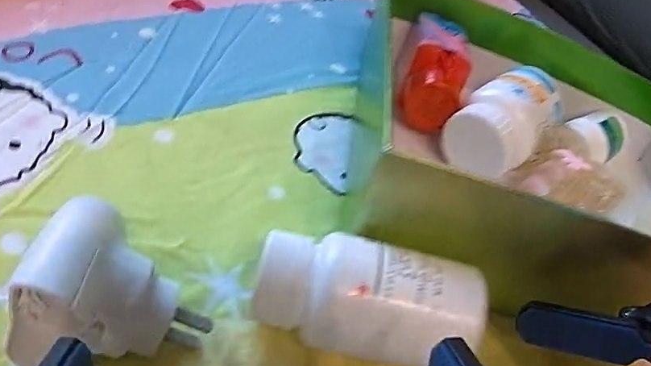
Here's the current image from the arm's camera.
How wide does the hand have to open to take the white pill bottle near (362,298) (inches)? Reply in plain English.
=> The white pill bottle near (362,298) is roughly 1.6 in across.
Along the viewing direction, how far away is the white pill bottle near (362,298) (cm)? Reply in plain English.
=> Seen from the camera, the white pill bottle near (362,298) lies at a depth of 16.3 cm.
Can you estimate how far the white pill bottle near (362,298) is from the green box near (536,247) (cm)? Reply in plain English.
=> The green box near (536,247) and the white pill bottle near (362,298) are 8.0 cm apart.
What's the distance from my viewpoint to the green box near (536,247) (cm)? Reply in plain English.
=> In camera coordinates, the green box near (536,247) has a depth of 17.9 cm.
